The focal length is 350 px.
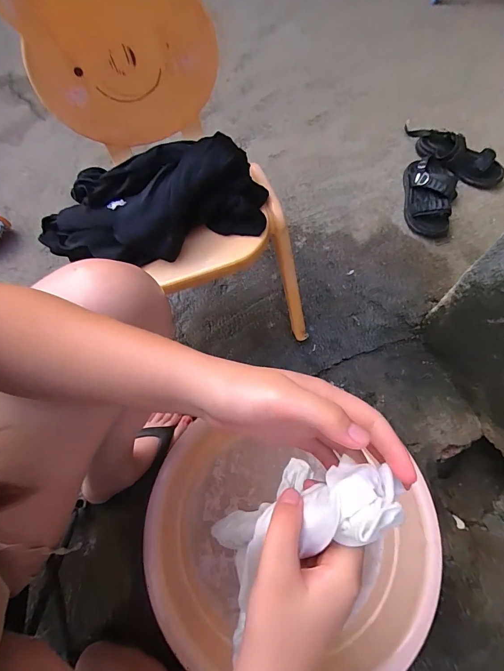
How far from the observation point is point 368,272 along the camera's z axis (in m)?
0.824

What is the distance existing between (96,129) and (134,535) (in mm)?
706

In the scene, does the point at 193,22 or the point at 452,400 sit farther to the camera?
the point at 452,400

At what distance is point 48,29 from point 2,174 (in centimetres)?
63.2

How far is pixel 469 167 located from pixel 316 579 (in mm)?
957

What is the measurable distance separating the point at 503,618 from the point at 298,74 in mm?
1388

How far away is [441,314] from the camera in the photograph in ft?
2.333

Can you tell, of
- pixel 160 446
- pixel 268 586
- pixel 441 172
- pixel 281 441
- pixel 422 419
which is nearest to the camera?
pixel 268 586

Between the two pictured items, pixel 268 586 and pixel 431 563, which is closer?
pixel 268 586

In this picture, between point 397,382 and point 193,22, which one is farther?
point 397,382

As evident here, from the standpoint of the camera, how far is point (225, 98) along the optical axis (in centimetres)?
104.9

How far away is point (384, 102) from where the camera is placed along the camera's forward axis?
96.3 cm

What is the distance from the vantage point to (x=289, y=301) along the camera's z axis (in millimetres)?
689

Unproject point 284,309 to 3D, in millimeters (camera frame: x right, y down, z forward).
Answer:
(81, -60, 838)

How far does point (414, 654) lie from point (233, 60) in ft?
4.587

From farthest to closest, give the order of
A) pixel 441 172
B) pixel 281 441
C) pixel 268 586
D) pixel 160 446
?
1. pixel 441 172
2. pixel 160 446
3. pixel 281 441
4. pixel 268 586

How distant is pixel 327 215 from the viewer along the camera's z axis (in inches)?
35.08

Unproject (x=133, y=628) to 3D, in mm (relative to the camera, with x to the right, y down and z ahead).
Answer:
(-195, 488, 563)

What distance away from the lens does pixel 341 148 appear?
93.6 cm

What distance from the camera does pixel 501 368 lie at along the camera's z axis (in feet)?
2.072

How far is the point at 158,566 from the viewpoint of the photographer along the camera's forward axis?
499 mm

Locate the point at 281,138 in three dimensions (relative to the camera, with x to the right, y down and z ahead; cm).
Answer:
(8.5, -54.5, 98.0)

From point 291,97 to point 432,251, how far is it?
594 mm
